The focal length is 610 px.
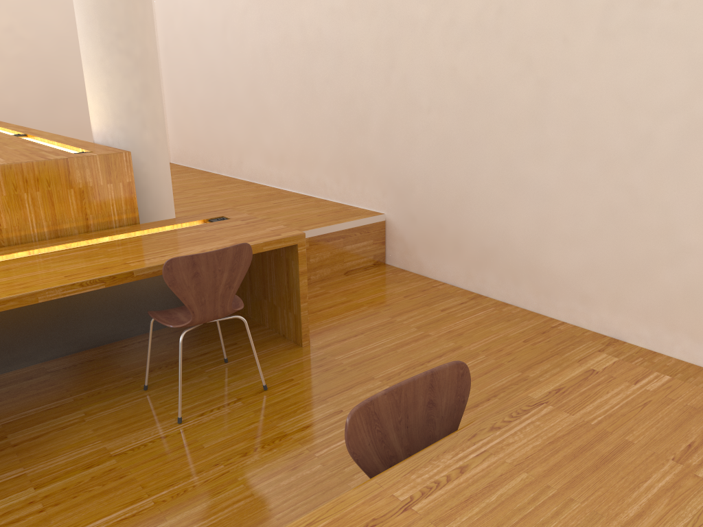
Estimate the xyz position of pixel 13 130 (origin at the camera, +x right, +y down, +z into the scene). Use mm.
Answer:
(-2487, -977, 4478)

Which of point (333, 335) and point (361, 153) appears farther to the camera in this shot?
point (361, 153)

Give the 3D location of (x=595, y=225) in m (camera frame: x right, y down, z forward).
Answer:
(1.26, -0.20, 3.15)

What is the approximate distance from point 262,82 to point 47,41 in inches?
95.6

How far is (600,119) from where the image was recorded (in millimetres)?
3009

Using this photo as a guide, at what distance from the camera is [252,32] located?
5.22 m

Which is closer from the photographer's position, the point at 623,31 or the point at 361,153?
the point at 623,31

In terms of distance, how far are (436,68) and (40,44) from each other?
4.31 metres

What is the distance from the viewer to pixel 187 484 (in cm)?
211

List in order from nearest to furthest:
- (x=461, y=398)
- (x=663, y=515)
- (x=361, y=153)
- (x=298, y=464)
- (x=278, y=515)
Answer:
(x=663, y=515), (x=461, y=398), (x=278, y=515), (x=298, y=464), (x=361, y=153)

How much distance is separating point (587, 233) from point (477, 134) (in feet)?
2.91

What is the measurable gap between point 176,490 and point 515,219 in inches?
92.7

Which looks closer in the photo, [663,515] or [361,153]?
[663,515]

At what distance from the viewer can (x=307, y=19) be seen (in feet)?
15.1

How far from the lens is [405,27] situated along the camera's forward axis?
152 inches

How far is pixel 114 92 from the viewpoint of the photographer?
3459mm

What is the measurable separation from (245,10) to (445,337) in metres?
3.55

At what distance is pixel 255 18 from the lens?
16.9 feet

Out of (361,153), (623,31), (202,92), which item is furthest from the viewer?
(202,92)

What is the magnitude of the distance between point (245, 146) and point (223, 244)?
122 inches

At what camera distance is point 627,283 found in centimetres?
308

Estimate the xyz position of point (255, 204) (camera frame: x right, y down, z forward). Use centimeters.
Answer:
(-75, -47, 477)

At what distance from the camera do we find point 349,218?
4.25 meters
